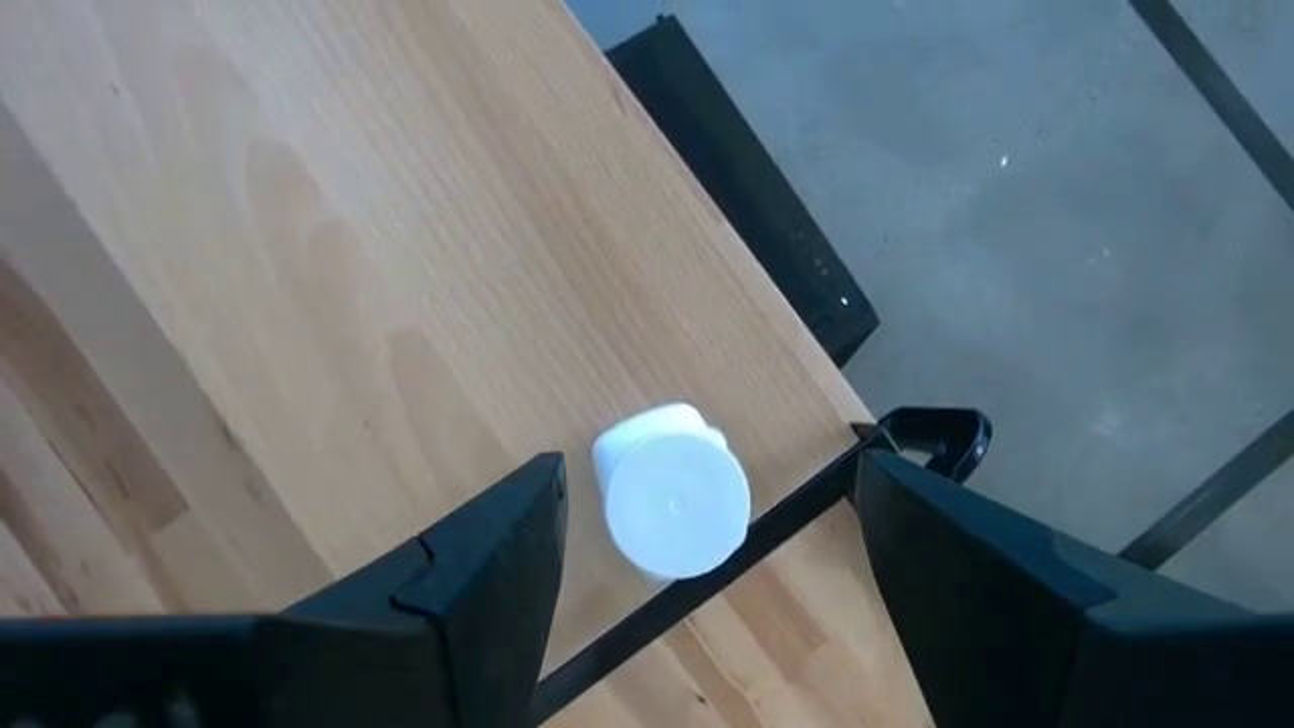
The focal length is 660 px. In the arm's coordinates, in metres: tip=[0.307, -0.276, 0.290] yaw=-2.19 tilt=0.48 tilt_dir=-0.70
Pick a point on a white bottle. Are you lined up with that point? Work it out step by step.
White bottle: at (672, 492)
Going straight down, the gripper lands at: (689, 465)
Offset right in the picture ~ -0.004 m
Offset up in the picture ~ -0.007 m
Picture right, in the arm's axes = (cos(yaw), sin(yaw)) = (cos(-2.19), sin(-2.19)) = (-0.580, -0.814)
Picture up, in the arm's axes = (-sin(yaw), cos(yaw)) = (0.814, -0.580)
Move = offset right * picture right + offset up * picture up = -0.004 * (-0.580, -0.814) + (-0.007) * (0.814, -0.580) = (-0.003, 0.007) m
Goal = tip + move = (0.307, -0.276) + (-0.003, 0.007) = (0.304, -0.269) m
Length of the move = sqrt((-0.003)**2 + 0.007**2) = 0.008 m
Lined up (within 0.02 m)? 0.008 < 0.02, so yes
